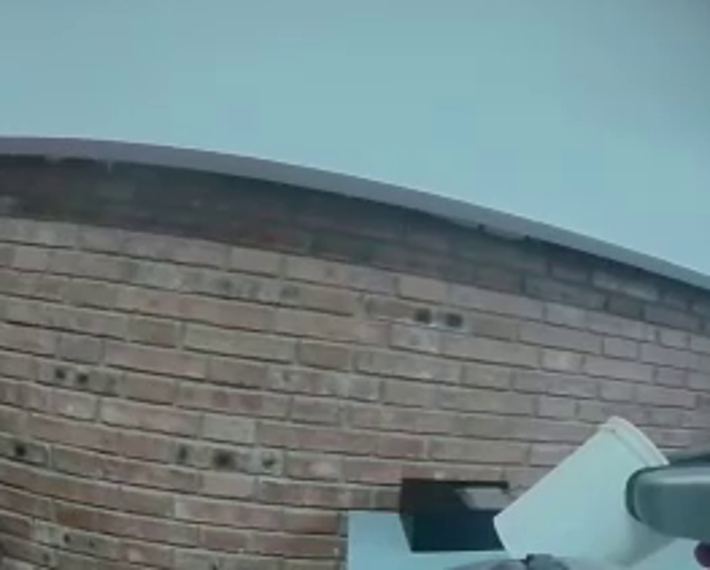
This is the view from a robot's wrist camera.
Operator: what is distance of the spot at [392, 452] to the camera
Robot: ~851 mm
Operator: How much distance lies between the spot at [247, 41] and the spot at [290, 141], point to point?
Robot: ~273 mm
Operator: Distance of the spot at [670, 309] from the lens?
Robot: ~910 mm
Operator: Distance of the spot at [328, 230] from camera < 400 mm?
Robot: no
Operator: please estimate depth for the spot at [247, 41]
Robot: ~892 mm
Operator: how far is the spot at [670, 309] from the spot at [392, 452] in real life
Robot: ~860 mm
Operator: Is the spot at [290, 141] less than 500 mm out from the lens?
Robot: no
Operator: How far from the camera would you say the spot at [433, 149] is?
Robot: ~841 mm
